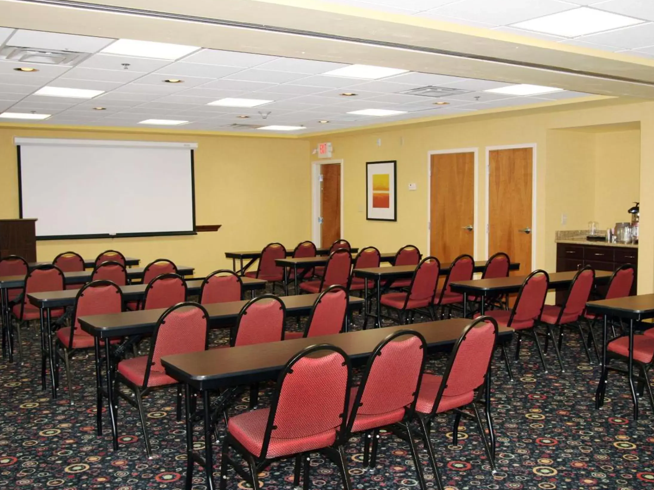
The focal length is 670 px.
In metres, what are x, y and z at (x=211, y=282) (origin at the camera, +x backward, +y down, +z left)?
(-5.86, 0.32, 1.00)

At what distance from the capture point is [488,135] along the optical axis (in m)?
9.85

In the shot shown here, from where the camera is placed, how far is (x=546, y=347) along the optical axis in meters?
6.51

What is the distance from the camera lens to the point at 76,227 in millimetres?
11390

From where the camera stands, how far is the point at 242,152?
13.0 m

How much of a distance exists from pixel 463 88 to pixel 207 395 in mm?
5011

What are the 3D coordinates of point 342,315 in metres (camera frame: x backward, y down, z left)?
(-4.85, 0.51, -0.12)

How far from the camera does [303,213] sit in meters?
13.8

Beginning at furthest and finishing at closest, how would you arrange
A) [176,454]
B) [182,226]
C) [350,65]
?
[182,226] > [350,65] > [176,454]

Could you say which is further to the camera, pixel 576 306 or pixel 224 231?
pixel 224 231

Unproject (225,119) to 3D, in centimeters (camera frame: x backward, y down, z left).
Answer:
(-994, -186, 150)

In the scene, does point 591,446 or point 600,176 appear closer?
point 591,446

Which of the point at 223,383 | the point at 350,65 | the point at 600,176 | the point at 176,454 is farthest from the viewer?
the point at 600,176

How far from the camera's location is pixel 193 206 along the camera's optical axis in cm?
1249

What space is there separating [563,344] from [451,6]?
430 centimetres

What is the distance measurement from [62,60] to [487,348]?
13.7 feet

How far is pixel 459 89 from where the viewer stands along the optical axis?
7108 millimetres

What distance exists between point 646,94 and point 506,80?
1.83 meters

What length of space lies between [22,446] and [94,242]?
7725 millimetres

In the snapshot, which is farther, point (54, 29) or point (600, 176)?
point (600, 176)

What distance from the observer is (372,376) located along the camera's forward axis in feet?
10.3

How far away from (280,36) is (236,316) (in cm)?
193

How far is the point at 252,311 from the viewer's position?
426cm
